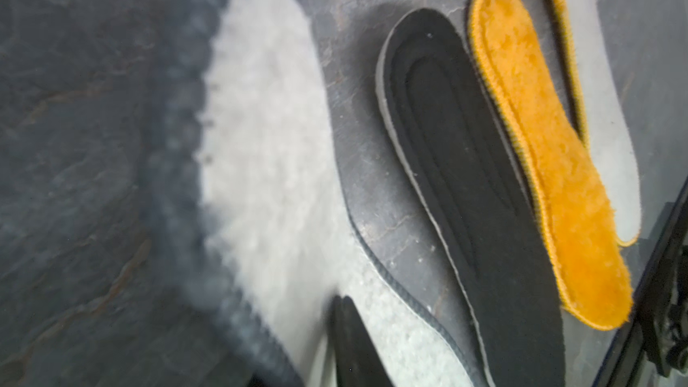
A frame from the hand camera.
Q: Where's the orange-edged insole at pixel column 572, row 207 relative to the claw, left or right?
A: I'm going with right.
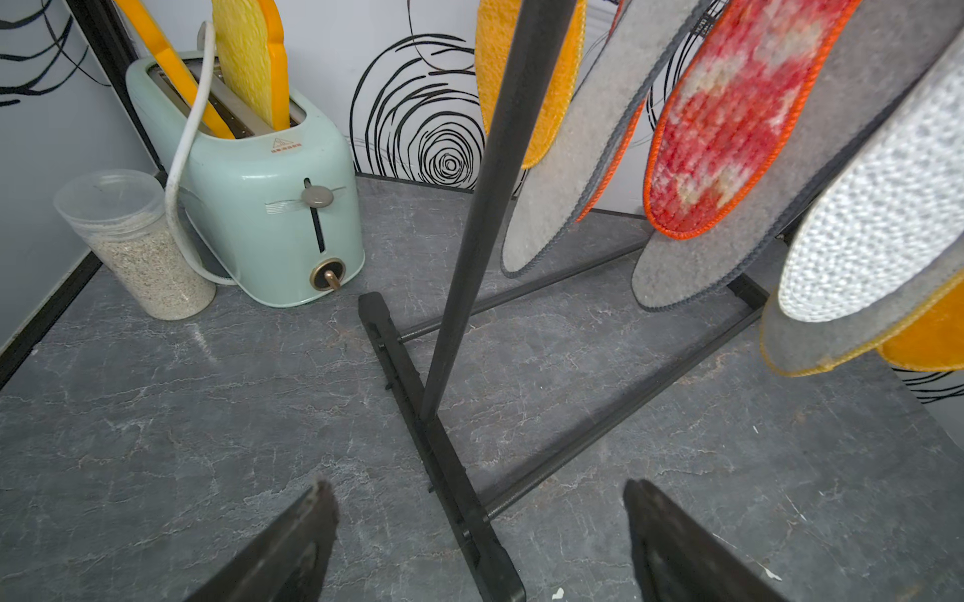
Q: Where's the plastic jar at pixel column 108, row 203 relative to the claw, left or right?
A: I'm going with left.
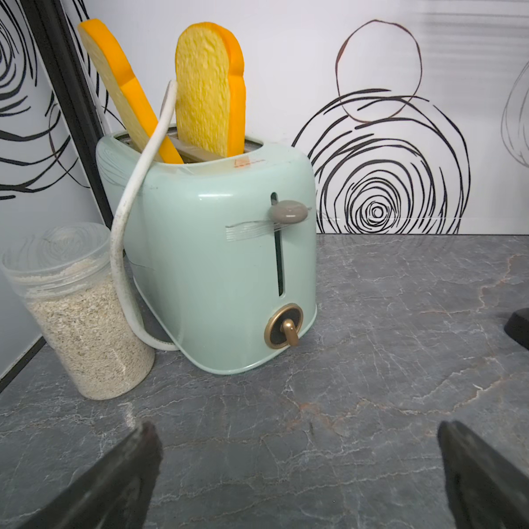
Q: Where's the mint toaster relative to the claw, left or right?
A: I'm going with left.
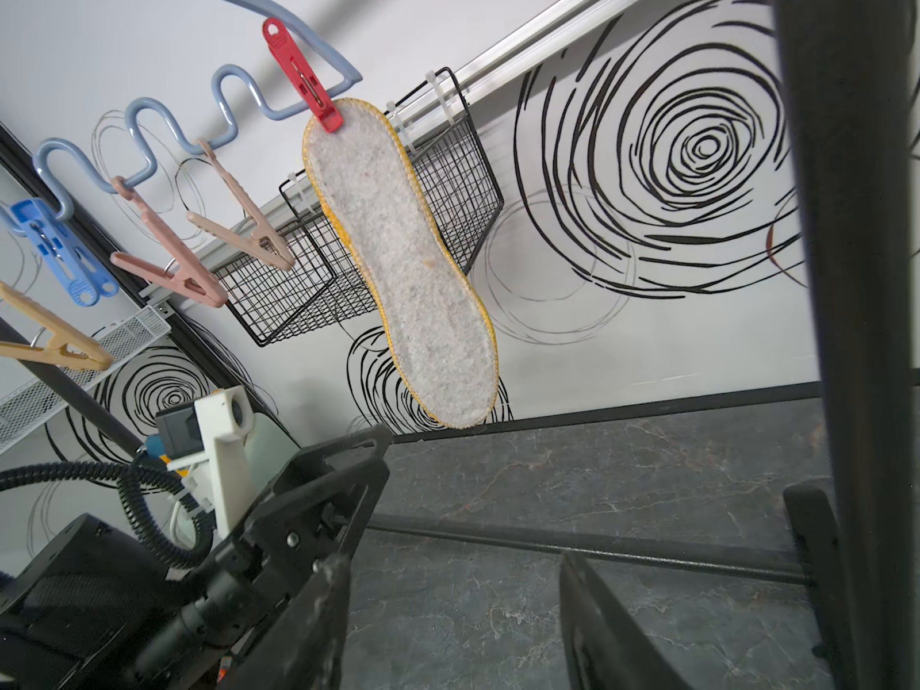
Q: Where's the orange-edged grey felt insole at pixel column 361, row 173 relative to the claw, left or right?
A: I'm going with left.
